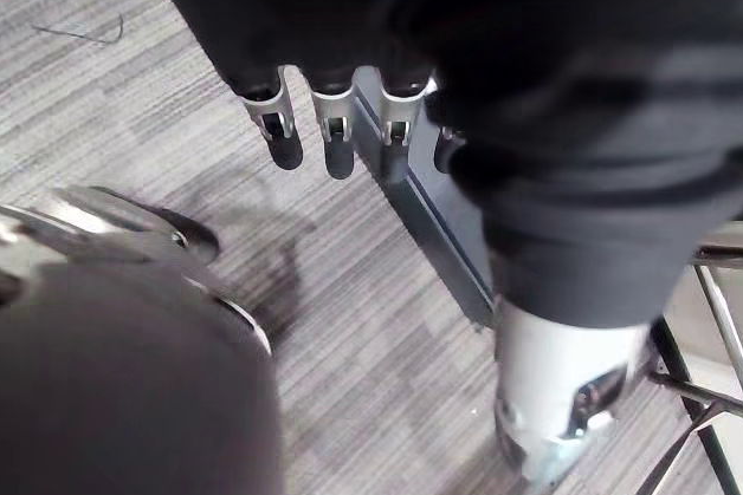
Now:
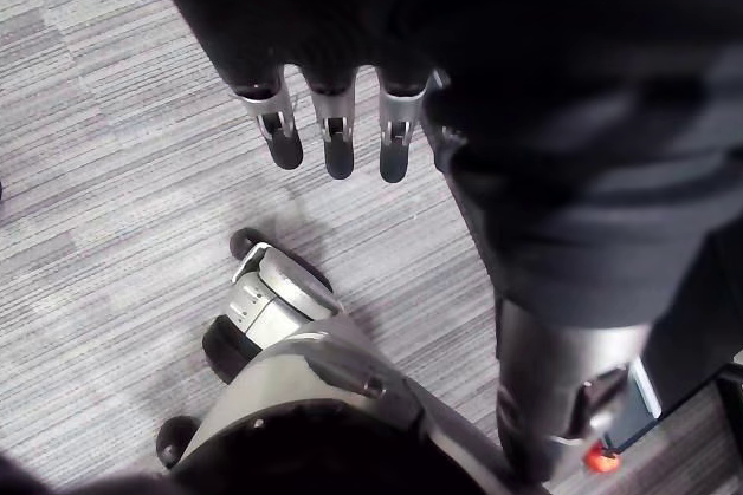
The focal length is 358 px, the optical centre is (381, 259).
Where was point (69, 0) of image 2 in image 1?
out of view
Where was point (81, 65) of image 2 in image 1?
out of view
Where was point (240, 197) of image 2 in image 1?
[77, 149]
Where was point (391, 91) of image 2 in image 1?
on the gripper
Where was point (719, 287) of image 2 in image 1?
hidden
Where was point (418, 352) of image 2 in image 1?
[327, 288]
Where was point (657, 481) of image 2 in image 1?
hidden
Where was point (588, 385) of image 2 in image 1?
on the gripper
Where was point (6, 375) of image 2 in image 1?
out of view
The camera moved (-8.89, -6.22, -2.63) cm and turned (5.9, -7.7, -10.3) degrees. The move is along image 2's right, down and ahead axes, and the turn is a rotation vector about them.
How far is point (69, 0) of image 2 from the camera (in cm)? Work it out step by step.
Match in image 1: out of view, so can't triangulate
Depth by eye ~ 52.4 cm
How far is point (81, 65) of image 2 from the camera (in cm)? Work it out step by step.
Match in image 1: out of view, so can't triangulate
Depth by eye ~ 53.0 cm
